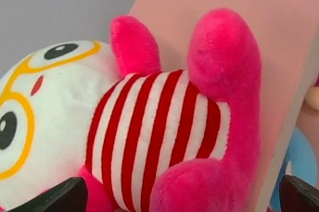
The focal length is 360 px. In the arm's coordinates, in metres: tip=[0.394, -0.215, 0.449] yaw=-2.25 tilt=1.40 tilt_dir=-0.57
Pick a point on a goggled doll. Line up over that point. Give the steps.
Goggled doll: pixel (156, 148)
Going straight down, the gripper lands at: (181, 186)
Gap right in the picture: about -0.017 m
Gap up in the picture: about 0.025 m
Picture right, in the arm's axes = (cos(yaw), sin(yaw)) = (cos(-2.25), sin(-2.25)) = (-0.628, -0.778)
Picture up, in the arm's axes = (-sin(yaw), cos(yaw)) = (0.778, -0.628)
Move = gap right * picture right + gap up * picture up = -0.017 * (-0.628, -0.778) + 0.025 * (0.778, -0.628) = (0.030, -0.002) m
Target = tip + move = (0.394, -0.215) + (0.030, -0.002) = (0.424, -0.217) m
Length of the move = sqrt(0.030^2 + (-0.002)^2) = 0.030 m
Lined up before the move (within 0.02 m)? 0.030 >= 0.02, so no
